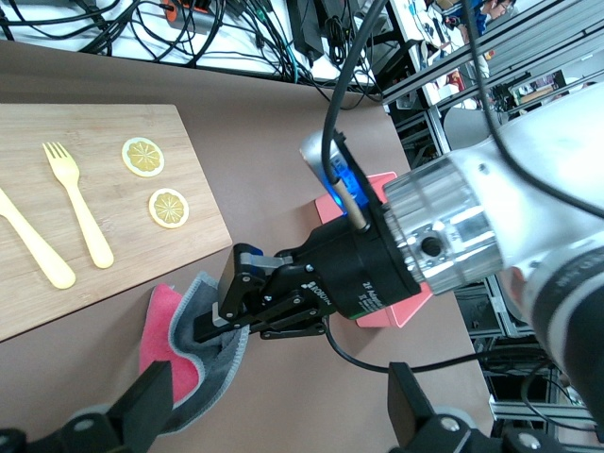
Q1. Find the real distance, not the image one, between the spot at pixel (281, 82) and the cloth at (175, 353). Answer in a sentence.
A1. I'd say 677mm.

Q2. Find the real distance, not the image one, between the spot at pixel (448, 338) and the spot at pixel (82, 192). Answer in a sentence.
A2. I'd say 1096mm.

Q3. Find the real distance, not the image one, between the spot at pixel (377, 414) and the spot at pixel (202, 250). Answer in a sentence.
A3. I'd say 528mm.

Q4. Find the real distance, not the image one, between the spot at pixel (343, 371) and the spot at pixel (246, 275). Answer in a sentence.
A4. I'd say 539mm.

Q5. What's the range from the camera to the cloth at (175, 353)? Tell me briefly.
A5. Looks like 345mm.

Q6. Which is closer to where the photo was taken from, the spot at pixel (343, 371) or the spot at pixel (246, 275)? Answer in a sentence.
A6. That would be the spot at pixel (246, 275).

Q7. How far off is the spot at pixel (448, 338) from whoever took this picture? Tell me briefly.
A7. Somewhere near 1162mm.

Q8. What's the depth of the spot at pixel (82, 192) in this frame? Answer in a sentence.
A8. The camera is 444mm from the spot at pixel (82, 192).

